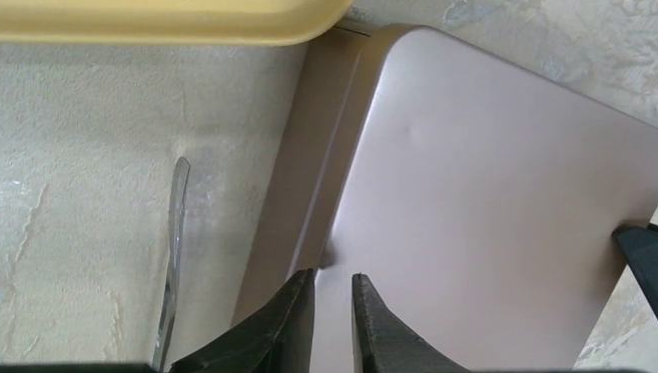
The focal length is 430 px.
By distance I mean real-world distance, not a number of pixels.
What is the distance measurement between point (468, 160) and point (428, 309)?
0.06m

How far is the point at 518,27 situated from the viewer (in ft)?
0.76

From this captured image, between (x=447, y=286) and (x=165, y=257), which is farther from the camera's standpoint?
(x=165, y=257)

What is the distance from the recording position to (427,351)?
0.260ft

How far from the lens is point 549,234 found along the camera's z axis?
19.7 centimetres

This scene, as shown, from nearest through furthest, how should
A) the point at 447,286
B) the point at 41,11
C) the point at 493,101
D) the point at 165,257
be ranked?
the point at 41,11 → the point at 493,101 → the point at 447,286 → the point at 165,257

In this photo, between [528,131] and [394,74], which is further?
[528,131]

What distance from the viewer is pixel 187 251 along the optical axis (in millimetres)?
209

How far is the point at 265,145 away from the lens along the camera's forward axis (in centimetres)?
20.4

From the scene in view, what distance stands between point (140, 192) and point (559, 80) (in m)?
0.24

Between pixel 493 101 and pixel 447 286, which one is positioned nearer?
pixel 493 101

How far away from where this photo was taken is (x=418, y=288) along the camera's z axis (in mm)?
172

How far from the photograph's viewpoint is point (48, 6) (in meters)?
0.14

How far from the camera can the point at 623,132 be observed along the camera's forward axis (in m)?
0.20

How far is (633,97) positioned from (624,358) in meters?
0.35

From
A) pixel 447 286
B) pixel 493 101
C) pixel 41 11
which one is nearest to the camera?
pixel 41 11

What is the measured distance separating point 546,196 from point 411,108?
8.7 cm

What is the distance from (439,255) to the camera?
0.17 meters

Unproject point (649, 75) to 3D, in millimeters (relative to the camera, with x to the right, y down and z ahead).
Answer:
(225, -78, 292)

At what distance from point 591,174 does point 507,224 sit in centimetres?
5.3

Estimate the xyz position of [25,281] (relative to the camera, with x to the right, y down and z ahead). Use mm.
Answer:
(-128, 40, 186)

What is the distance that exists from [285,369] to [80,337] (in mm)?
170

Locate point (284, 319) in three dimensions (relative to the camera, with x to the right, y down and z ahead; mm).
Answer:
(-10, 30, 97)
